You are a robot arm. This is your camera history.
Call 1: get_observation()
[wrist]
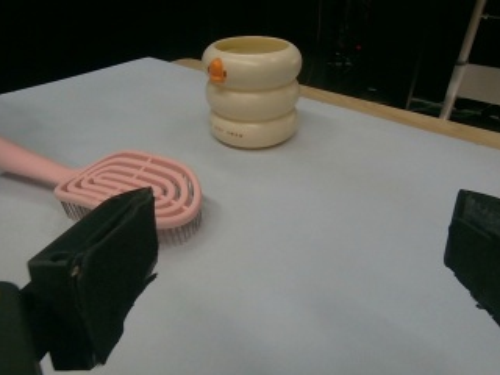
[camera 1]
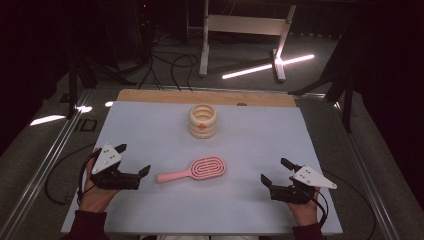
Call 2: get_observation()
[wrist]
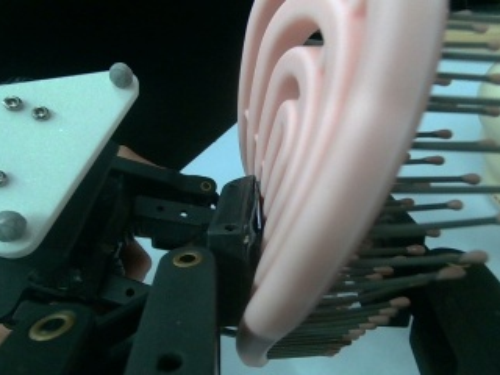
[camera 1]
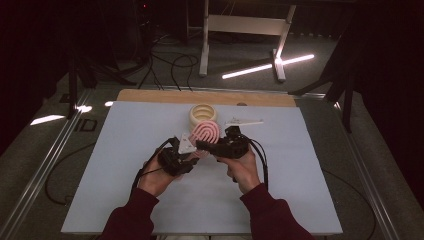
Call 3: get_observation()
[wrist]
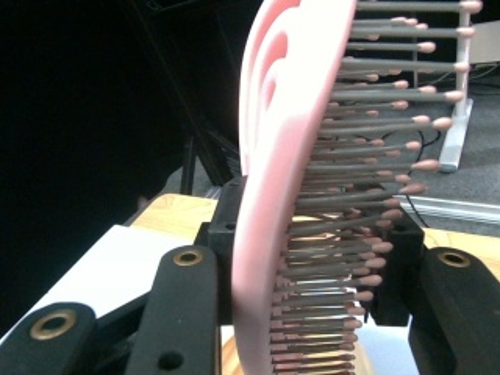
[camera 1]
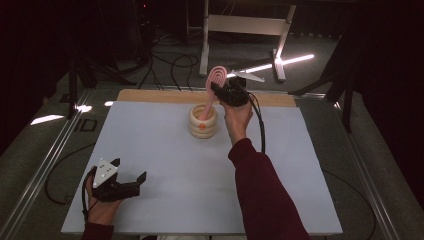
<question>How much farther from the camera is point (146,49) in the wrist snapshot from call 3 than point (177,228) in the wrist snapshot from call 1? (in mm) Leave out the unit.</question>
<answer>940</answer>
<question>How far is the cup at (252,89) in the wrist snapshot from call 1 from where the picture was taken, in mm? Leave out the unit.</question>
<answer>325</answer>
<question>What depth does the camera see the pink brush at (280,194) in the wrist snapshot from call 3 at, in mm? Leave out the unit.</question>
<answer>59</answer>
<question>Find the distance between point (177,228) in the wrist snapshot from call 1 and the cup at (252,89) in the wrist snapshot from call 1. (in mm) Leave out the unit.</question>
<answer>152</answer>
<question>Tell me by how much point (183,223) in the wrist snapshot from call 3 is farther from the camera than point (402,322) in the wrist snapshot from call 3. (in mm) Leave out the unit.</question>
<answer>415</answer>
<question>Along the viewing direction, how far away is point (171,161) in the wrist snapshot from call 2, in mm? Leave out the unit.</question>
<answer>1183</answer>
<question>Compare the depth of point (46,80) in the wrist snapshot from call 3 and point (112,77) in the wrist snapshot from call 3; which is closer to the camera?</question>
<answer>point (46,80) in the wrist snapshot from call 3</answer>
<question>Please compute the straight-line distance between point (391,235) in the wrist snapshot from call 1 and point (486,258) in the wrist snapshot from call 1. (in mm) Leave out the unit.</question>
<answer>189</answer>
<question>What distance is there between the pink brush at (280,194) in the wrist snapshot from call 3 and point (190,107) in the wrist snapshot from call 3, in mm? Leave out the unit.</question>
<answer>1346</answer>
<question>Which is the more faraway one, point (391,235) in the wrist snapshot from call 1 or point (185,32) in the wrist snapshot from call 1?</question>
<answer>point (185,32) in the wrist snapshot from call 1</answer>
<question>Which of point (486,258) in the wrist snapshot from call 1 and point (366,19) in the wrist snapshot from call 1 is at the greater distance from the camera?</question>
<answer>point (366,19) in the wrist snapshot from call 1</answer>
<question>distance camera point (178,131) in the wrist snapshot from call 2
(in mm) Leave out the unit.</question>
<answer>1150</answer>
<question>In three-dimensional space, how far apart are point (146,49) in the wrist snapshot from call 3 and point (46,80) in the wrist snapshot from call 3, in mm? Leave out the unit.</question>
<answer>342</answer>
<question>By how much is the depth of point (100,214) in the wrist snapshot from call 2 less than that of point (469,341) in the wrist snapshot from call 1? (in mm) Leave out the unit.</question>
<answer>46</answer>
